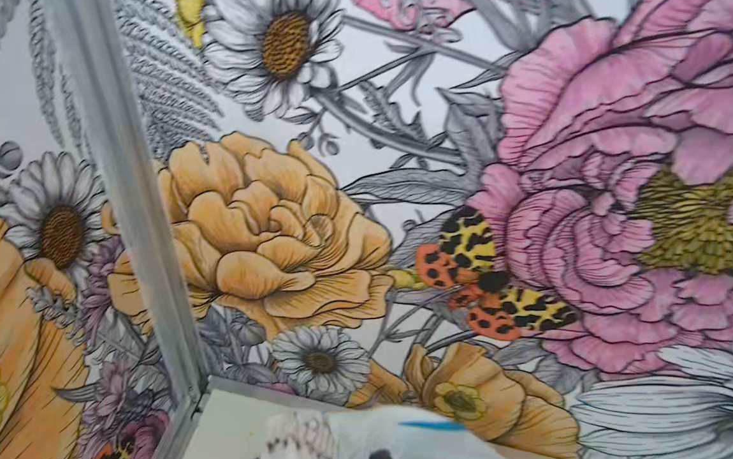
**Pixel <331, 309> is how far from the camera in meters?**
~0.497 m

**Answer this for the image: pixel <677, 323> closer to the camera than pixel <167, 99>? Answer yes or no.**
No

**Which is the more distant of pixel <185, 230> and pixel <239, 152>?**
Pixel <185, 230>

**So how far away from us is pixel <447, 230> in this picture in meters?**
~0.420 m

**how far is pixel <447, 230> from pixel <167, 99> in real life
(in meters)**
~0.284 m

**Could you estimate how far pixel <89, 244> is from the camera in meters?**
~0.372 m

